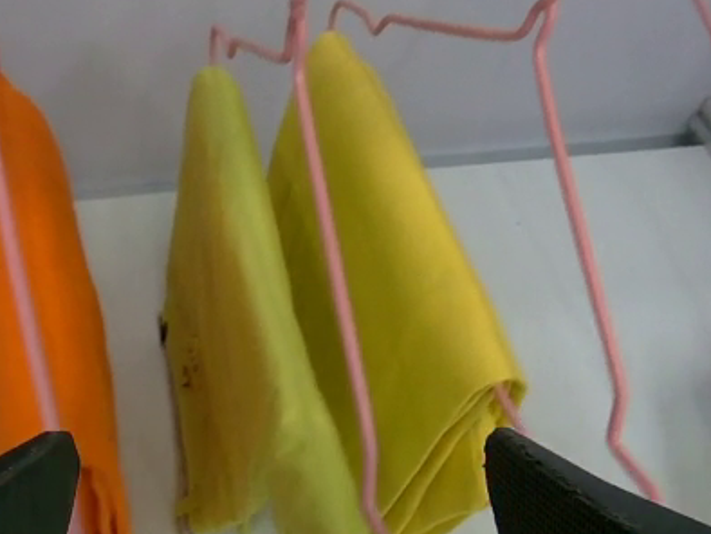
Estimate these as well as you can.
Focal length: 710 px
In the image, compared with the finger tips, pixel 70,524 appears lower.
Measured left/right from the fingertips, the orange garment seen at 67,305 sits 94 millimeters to the left.
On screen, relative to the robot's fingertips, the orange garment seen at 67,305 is higher.
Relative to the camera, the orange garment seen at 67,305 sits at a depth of 317 millimeters.
